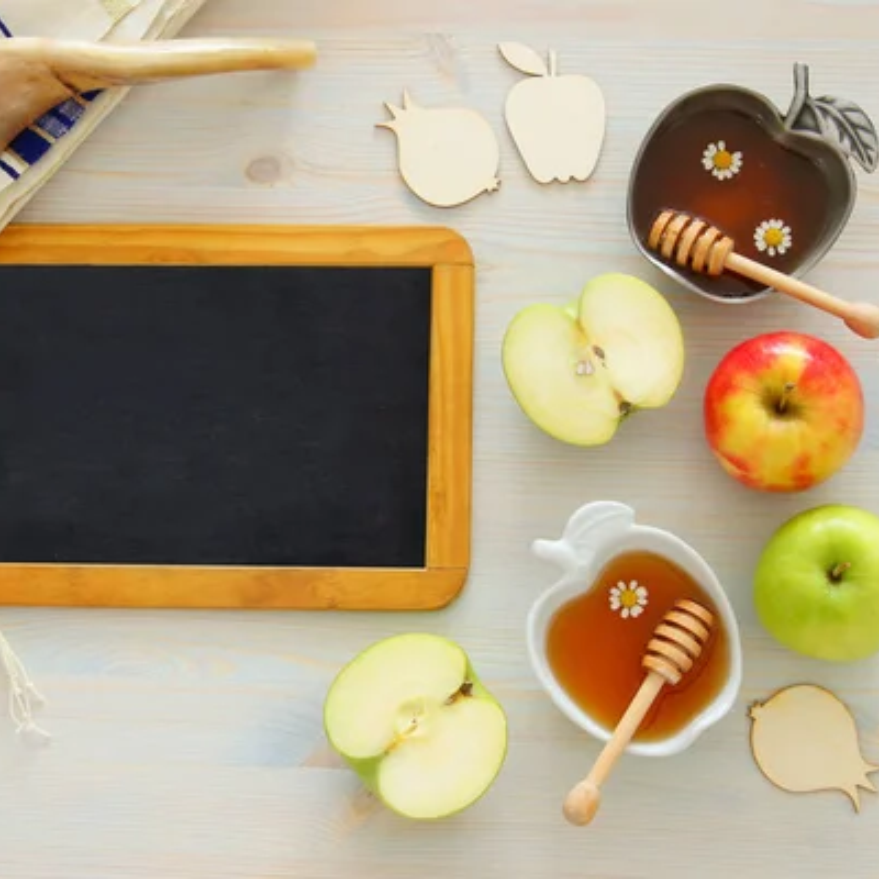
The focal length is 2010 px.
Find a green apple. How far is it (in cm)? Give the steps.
Pixel: (416, 726)
Endpoints: (359, 655), (477, 798)
Size in the image = √((477 − 359)² + (798 − 655)²) = 185 px
Real size ≈ 8.3 cm
Distance = focal length × real size / size in the image = 2010 × 8.3 / 185 = 90.2 cm
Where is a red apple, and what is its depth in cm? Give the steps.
Pixel: (783, 412)
Endpoints: (730, 473), (836, 350)
Size in the image = √((836 − 730)² + (473 − 350)²) = 162 px
Real size ≈ 7.3 cm
Distance = focal length × real size / size in the image = 2010 × 7.3 / 162 = 90.6 cm
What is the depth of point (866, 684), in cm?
93.9
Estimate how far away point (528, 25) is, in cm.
96.8
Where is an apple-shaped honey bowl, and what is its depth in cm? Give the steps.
Pixel: (625, 625)
Endpoints: (574, 513), (684, 748)
Size in the image = √((684 − 574)² + (748 − 513)²) = 259 px
Real size ≈ 11.9 cm
Distance = focal length × real size / size in the image = 2010 × 11.9 / 259 = 92.4 cm
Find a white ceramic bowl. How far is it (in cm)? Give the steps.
Pixel: (583, 572)
Endpoints: (574, 513), (695, 739)
Size in the image = √((695 − 574)² + (739 − 513)²) = 256 px
Real size ≈ 11.6 cm
Distance = focal length × real size / size in the image = 2010 × 11.6 / 256 = 91.1 cm
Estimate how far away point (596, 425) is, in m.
0.916
